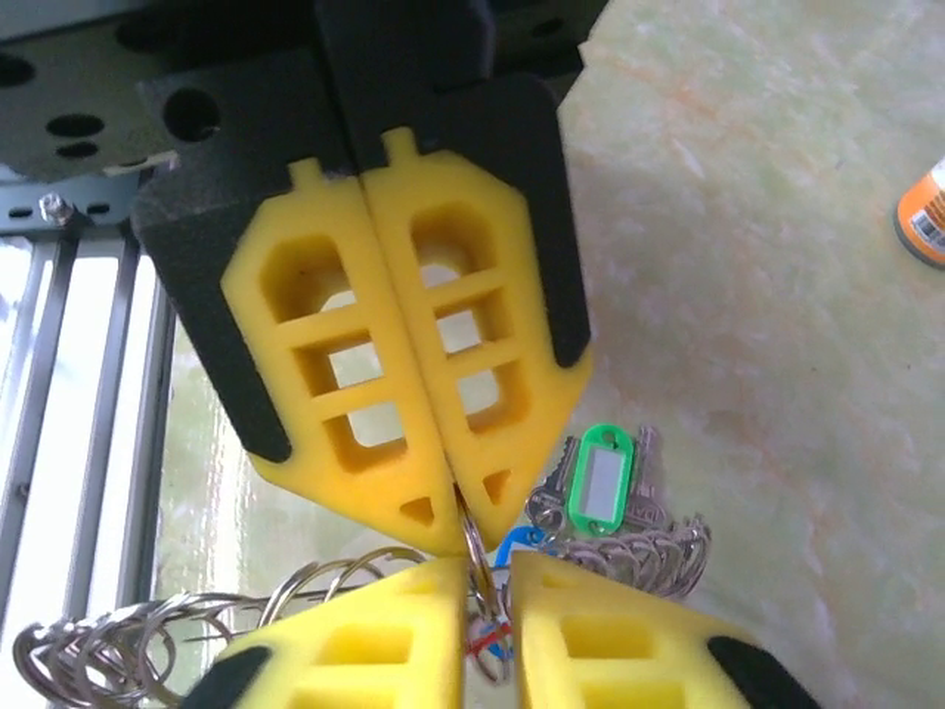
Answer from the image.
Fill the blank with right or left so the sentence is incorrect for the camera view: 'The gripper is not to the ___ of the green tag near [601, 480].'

Left

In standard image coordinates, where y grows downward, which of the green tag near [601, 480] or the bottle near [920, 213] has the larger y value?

The green tag

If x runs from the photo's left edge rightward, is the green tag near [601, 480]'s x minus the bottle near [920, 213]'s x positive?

No

